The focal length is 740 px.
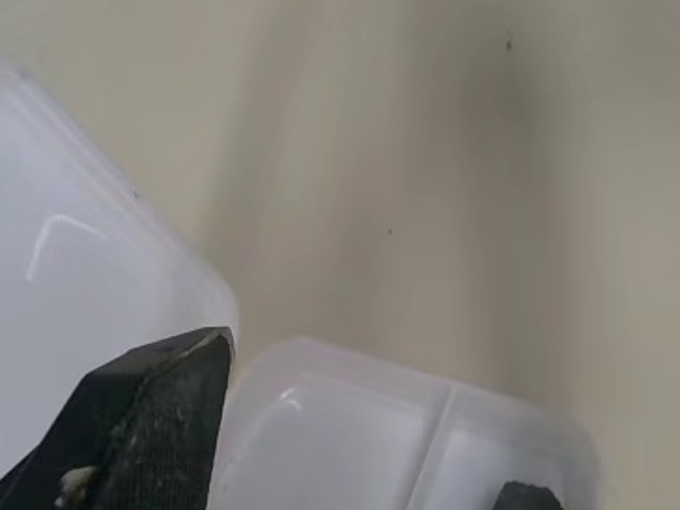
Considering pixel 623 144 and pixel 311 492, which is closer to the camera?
pixel 311 492

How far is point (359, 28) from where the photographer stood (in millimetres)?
353

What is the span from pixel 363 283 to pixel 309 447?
63mm

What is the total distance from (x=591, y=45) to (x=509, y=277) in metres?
0.144

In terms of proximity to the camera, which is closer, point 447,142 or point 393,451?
point 393,451

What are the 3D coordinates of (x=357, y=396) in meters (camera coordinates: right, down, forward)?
(0.006, 0.042, 0.217)

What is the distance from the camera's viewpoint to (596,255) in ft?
0.811

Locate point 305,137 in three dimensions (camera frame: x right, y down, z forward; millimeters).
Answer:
(-13, -47, 303)

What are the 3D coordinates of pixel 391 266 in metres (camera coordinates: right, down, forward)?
(0.018, 0.004, 0.253)

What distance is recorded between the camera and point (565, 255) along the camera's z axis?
9.79 inches

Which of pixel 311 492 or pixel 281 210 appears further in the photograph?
pixel 281 210

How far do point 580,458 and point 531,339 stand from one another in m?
0.043

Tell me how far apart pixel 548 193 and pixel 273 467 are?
140 mm

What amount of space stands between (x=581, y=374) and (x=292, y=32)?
0.219 m

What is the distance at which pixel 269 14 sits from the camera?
369 millimetres

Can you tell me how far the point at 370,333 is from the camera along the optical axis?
9.21 inches

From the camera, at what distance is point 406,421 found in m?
0.210

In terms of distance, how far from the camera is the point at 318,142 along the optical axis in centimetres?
29.9

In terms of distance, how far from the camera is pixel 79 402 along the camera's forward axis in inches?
2.98

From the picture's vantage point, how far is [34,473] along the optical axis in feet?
0.219
